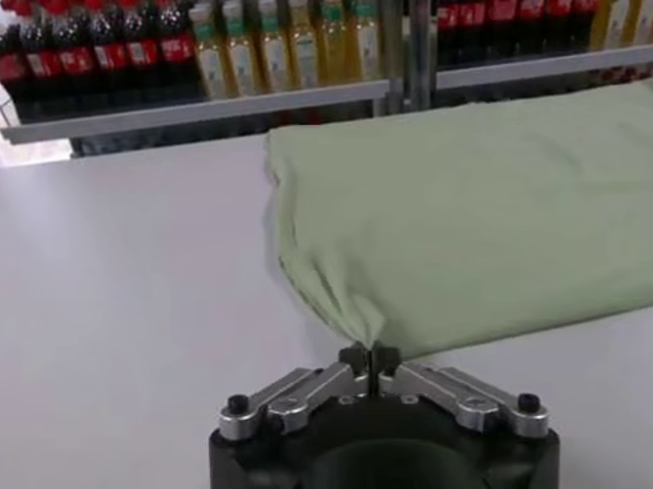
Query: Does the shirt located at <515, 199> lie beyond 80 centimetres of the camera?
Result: no
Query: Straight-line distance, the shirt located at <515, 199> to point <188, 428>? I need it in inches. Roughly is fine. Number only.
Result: 12
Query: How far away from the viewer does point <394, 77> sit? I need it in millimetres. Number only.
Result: 1009
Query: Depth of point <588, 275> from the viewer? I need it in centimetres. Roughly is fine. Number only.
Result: 27
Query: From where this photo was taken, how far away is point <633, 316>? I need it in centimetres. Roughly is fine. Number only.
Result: 24
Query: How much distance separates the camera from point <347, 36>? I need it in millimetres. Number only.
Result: 1013
